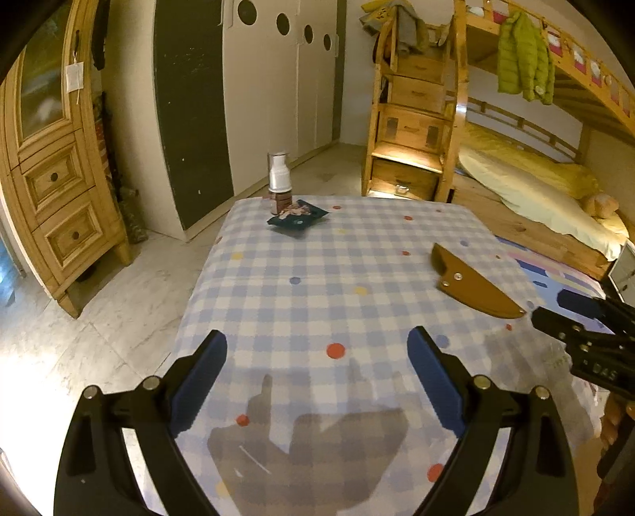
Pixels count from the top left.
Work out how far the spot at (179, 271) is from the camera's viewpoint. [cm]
The depth of the spot at (179, 271) is 87.6 centimeters.
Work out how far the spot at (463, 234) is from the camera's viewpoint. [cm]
The depth of the spot at (463, 234) is 33.7 centimeters.
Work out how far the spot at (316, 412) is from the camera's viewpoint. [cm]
The depth of the spot at (316, 412) is 15.0 centimeters.
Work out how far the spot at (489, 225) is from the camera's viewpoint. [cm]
The depth of the spot at (489, 225) is 112.6 centimeters.
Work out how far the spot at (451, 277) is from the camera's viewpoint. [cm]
The depth of the spot at (451, 277) is 24.2 centimeters.
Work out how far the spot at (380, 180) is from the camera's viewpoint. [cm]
The depth of the spot at (380, 180) is 141.4 centimeters.
